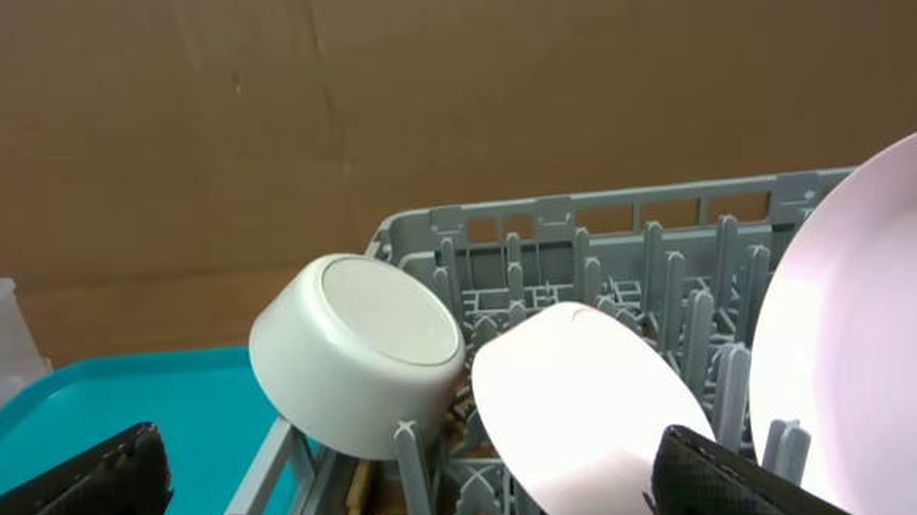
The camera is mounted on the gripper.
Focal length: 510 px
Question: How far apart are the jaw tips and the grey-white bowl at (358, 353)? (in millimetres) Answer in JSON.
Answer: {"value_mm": 137}

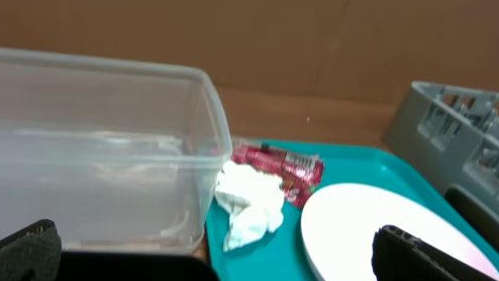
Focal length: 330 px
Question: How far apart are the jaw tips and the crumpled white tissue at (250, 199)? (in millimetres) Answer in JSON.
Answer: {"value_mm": 228}

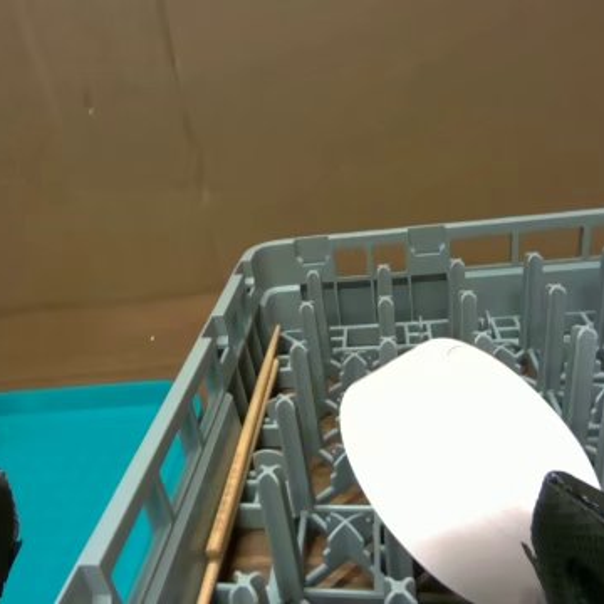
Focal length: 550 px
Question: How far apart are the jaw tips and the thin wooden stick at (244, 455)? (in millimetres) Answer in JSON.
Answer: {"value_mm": 245}

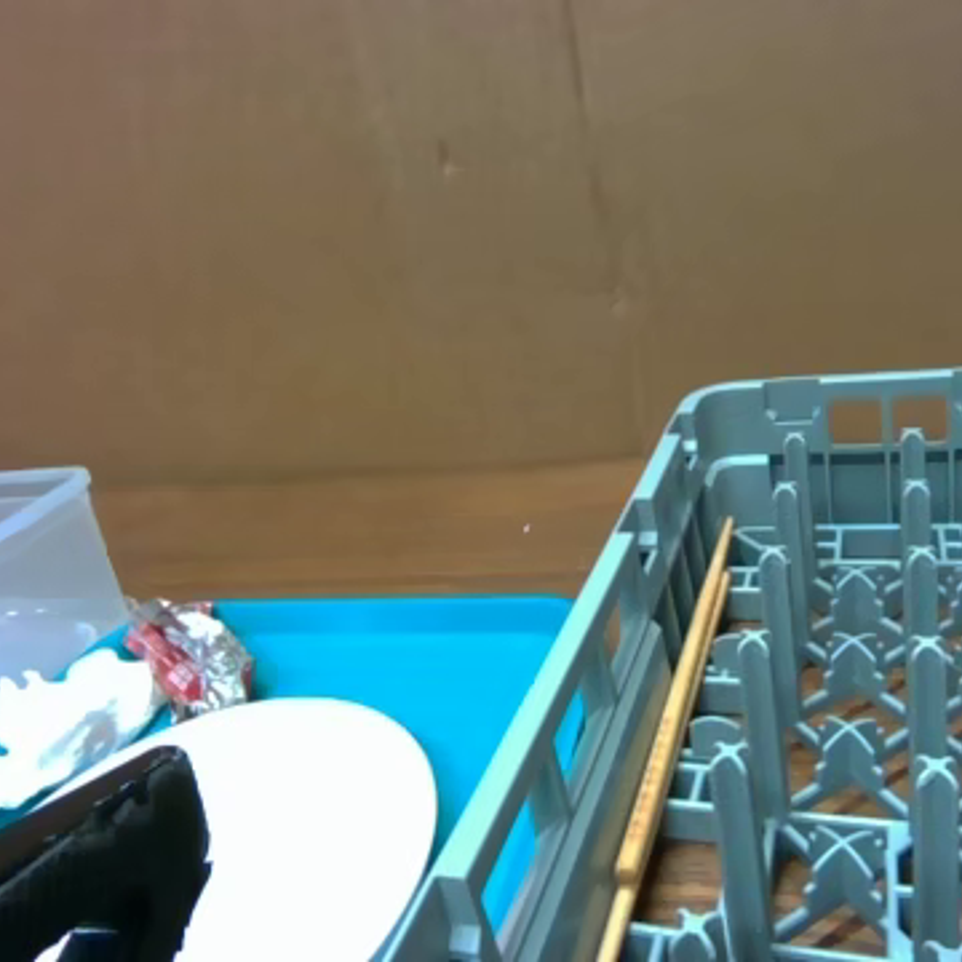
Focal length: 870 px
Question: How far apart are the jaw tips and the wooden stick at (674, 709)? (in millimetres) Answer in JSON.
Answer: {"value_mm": 250}

